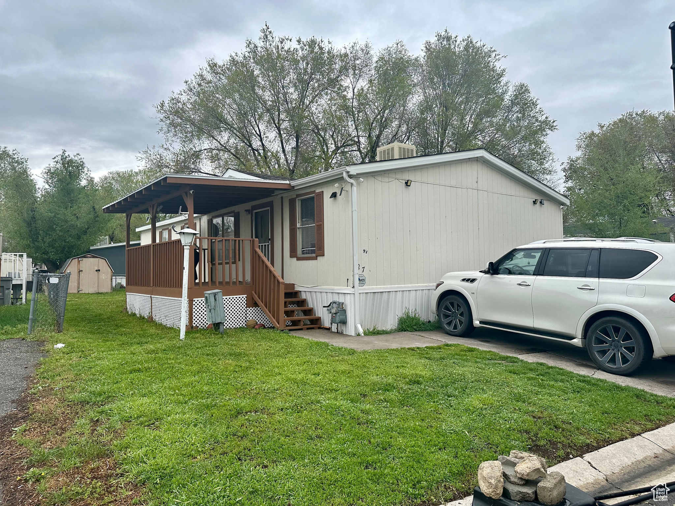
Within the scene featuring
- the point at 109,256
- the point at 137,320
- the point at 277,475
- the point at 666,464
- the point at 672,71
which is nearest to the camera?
the point at 277,475

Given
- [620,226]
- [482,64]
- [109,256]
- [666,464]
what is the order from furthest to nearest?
1. [109,256]
2. [482,64]
3. [620,226]
4. [666,464]

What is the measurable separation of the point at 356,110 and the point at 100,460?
23.1 metres

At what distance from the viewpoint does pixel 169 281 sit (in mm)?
9297

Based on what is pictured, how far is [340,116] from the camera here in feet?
76.8

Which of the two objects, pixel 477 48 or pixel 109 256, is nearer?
pixel 477 48

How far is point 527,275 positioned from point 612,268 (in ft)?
3.89

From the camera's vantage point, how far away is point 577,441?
3293 mm

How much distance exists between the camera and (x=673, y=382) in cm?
494

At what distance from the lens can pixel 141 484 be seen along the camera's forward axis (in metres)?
2.58

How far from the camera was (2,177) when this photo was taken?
29.1 m

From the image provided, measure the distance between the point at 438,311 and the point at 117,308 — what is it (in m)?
9.71

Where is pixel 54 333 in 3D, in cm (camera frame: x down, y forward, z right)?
(144, 784, -506)

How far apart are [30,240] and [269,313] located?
816 inches

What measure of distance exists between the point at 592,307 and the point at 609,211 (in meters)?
14.3

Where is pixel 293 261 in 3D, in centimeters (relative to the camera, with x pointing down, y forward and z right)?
(19, 988, -99)

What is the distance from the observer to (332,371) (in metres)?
4.96

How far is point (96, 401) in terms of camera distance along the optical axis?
4.00 metres

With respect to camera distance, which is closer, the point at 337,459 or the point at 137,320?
the point at 337,459

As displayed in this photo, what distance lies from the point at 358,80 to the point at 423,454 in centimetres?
2397

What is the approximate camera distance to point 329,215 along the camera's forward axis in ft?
28.9

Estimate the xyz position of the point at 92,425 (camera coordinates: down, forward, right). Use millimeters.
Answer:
(1364, 3459, -1937)

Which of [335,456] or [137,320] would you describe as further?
[137,320]
